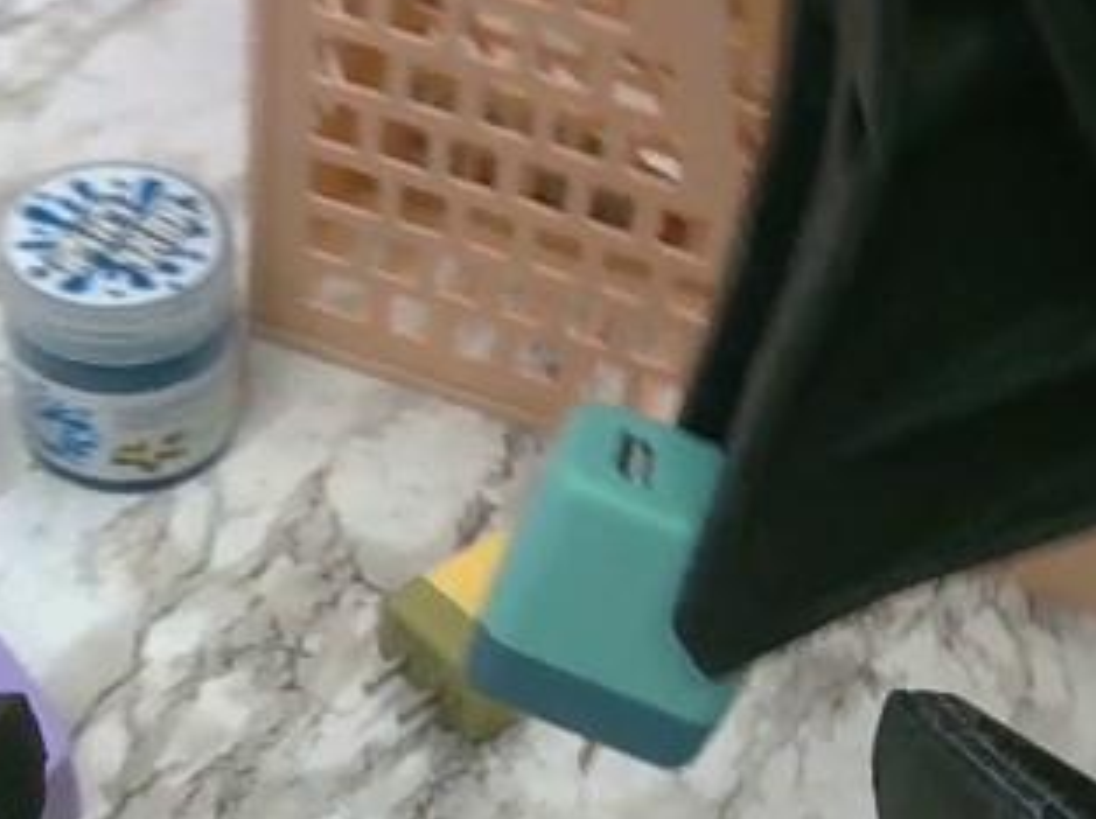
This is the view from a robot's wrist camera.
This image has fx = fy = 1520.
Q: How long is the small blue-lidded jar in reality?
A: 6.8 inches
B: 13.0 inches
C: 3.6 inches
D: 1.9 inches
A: C
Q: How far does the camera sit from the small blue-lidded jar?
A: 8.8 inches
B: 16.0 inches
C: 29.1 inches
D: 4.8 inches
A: B
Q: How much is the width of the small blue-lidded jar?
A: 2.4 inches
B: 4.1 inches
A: A
